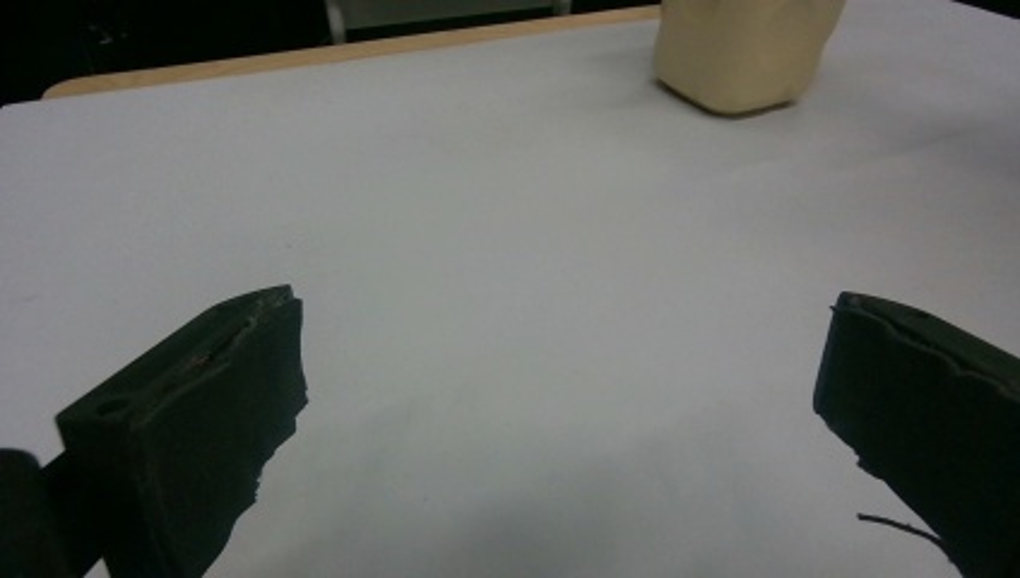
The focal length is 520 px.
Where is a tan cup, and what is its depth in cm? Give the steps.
Position in the image: (744, 54)
Endpoints: (655, 57), (819, 57)
Apparent span = 819 - 655 = 164 px
True span: about 9.6 cm
Depth = focal length * true span / apparent span = 520 * 9.6 / 164 = 30.4 cm
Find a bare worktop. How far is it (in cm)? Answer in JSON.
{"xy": [503, 302], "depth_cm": 20.4}
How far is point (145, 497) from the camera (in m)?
0.055
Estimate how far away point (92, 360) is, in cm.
18.0
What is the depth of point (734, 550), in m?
0.138
